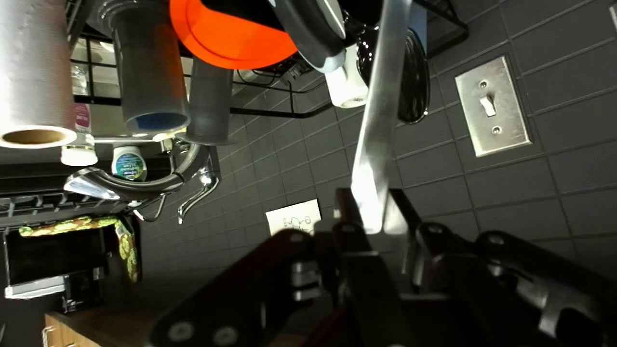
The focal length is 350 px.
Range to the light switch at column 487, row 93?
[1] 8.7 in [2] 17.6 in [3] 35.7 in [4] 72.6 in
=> [2]
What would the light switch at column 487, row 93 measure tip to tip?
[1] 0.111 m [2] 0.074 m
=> [1]
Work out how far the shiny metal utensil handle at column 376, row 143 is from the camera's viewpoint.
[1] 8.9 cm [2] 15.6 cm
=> [2]
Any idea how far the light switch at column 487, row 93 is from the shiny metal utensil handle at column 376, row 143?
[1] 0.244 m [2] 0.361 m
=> [2]
